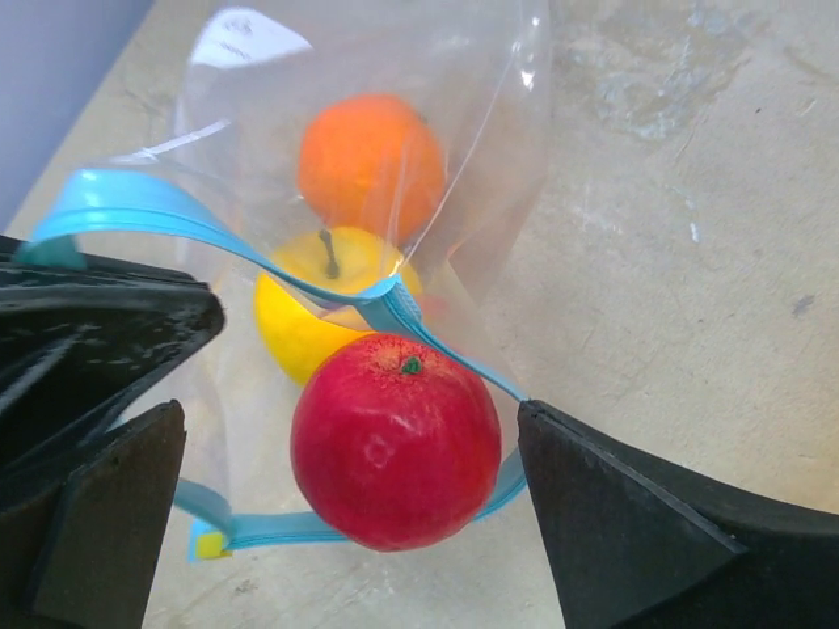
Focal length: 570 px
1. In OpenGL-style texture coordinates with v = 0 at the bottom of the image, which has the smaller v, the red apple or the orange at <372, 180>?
the red apple
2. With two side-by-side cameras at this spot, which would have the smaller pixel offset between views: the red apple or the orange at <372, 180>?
the orange
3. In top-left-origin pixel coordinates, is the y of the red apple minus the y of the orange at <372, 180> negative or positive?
positive
